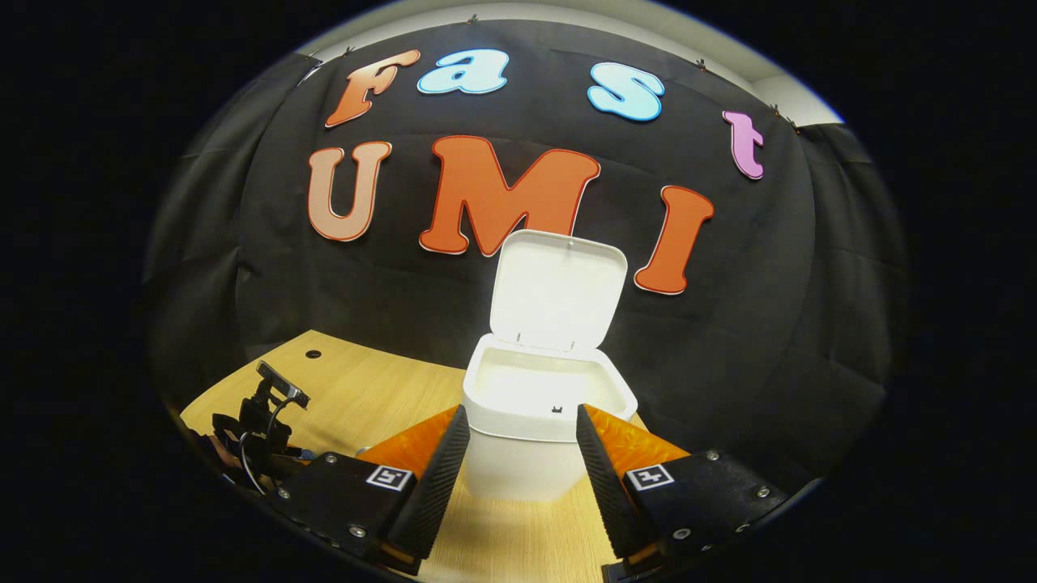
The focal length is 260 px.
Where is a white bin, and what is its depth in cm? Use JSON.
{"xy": [541, 371], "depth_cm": 41.7}
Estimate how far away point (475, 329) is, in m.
0.641
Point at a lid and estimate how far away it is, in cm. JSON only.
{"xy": [560, 270], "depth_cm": 36.3}
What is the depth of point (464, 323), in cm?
63.5
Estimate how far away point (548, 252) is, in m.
0.354
